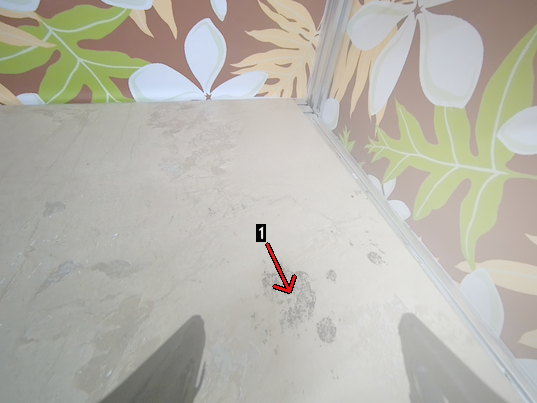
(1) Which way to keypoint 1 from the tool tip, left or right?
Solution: left
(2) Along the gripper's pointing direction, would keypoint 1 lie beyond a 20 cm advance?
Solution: no
